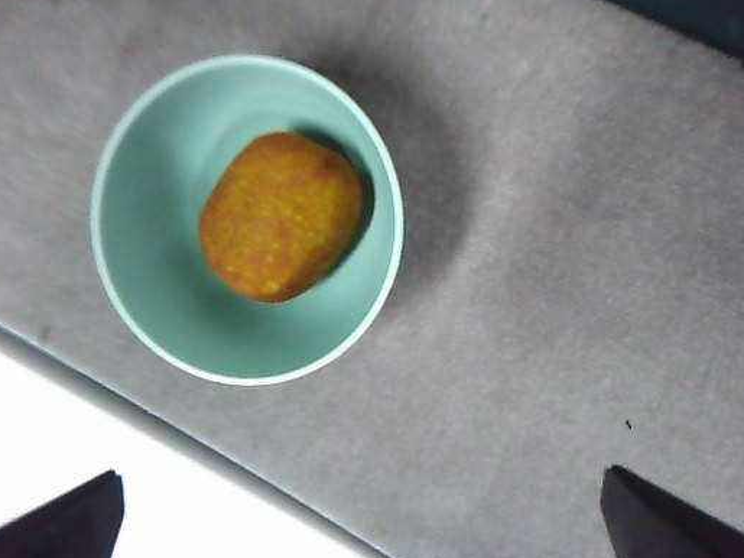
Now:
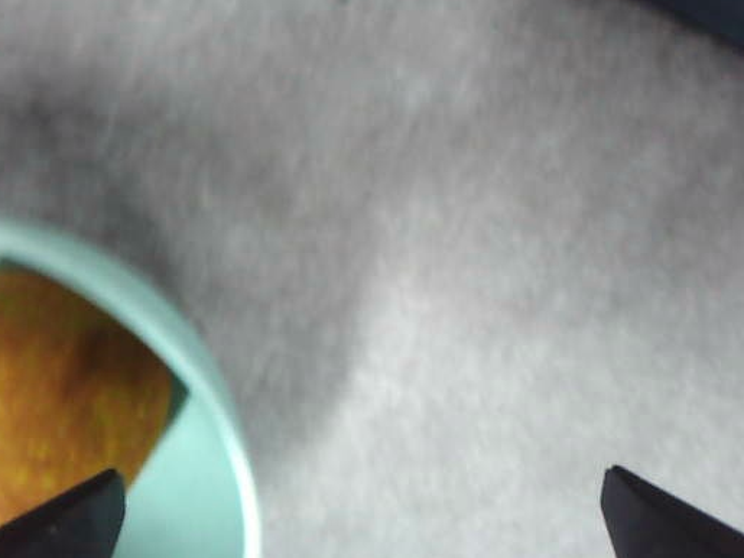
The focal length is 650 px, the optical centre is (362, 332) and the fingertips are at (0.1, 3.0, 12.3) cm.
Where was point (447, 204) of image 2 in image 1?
[535, 131]
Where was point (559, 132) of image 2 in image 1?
[607, 92]
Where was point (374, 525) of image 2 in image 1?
[468, 350]
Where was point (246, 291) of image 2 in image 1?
[410, 176]
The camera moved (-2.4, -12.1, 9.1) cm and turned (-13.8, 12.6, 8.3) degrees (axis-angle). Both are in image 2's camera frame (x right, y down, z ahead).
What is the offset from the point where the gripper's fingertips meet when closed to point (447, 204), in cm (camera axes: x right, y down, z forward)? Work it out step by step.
In image 1: (535, 131)
Lens distortion: small
Corrected for the turn = (535, 131) rotated by (13.8, -12.6, -8.3) degrees = (354, -64)
Disparity in y = -64 − 204 = -268 px
Pixels from centre = -64 − 332 = -396 px
Depth = (focal length × move down − pixels from centre × move ahead) / disparity = (650 × (-12.1) − (-396) × 9.1) / (-268) = (-7865 − (-3603.6)) / (-268) = -4261.4 / (-268) = 15.9 cm
Right of the camera = (x − centre x) × depth / focal length = (447 − 362) × 15.9 / 650 = 2.1 cm
Down from the camera = (y − centre y) × depth / focal length = (204 − 332) × 15.9 / 650 = -3.1 cm
From the fingertips = (right, down, depth) − fingertips = (2.1, -3.1, 15.9) − (0.1, 3.0, 12.3) = (2.0, -6.1, 3.6) cm
Would the fingertips close on that exact spot? no
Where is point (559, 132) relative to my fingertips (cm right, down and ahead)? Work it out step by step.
In image 1: (607, 92)
Lens distortion: small
Corrected for the turn = (607, 92) rotated by (13.8, -12.6, -8.3) degrees = (424, -114)
Disparity in y = -114 − 132 = -246 px
Pixels from centre = -114 − 332 = -446 px
Depth = (focal length × move down − pixels from centre × move ahead) / disparity = (650 × (-12.1) − (-446) × 9.1) / (-246) = (-7865 − (-4058.6)) / (-246) = -3806.4 / (-246) = 15.5 cm
Right of the camera = (x − centre x) × depth / focal length = (559 − 362) × 15.5 / 650 = 4.7 cm
Down from the camera = (y − centre y) × depth / focal length = (132 − 332) × 15.5 / 650 = -4.8 cm
From the fingertips = (right, down, depth) − fingertips = (4.7, -4.8, 15.5) − (0.1, 3.0, 12.3) = (4.6, -7.8, 3.2) cm
Would the fingertips close on that exact spot? no
